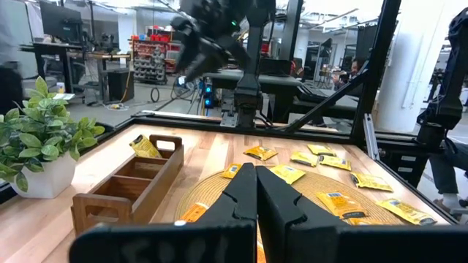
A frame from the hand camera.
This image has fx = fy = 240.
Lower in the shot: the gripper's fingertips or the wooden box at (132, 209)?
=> The wooden box at (132, 209) is lower in the shot.
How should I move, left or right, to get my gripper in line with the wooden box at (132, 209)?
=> The answer is left.
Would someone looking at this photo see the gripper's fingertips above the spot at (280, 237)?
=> Yes.
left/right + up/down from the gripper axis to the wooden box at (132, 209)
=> Shift 147 mm left and 145 mm down.
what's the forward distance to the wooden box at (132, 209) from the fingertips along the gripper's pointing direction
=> About 162 mm.
